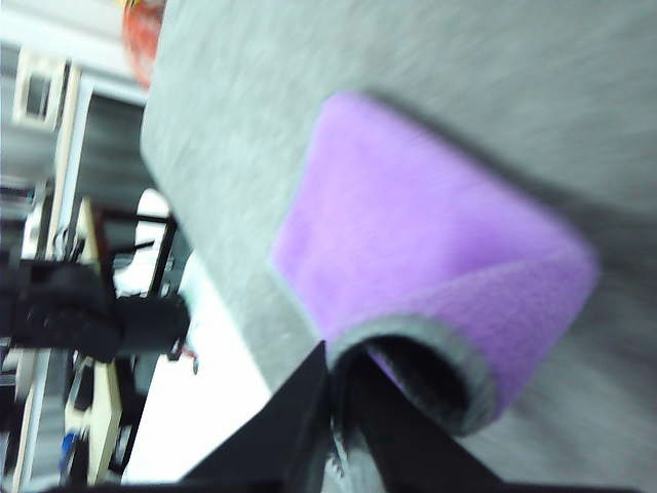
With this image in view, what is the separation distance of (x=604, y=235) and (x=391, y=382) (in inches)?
3.47

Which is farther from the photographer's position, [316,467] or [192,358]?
[192,358]

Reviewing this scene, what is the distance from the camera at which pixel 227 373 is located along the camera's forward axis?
0.366m

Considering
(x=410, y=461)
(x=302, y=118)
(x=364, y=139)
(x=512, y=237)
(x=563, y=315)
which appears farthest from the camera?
(x=302, y=118)

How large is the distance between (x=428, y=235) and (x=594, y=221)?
59 millimetres

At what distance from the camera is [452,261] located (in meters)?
0.173

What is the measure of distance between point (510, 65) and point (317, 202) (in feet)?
0.384

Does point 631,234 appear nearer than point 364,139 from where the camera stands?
Yes

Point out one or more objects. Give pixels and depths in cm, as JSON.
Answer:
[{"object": "cloth", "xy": [411, 248], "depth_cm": 19.4}]

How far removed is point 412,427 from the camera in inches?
3.18

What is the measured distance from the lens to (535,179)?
0.163 m

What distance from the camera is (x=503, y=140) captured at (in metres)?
0.176

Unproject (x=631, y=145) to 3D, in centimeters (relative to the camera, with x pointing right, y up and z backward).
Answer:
(8.7, 3.0, -13.9)

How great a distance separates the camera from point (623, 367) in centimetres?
13.2

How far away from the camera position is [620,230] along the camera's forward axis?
138 millimetres

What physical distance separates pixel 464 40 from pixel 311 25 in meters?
0.148

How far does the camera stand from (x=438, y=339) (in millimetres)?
88

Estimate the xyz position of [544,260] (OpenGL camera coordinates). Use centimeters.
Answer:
(6.2, -0.5, -13.9)
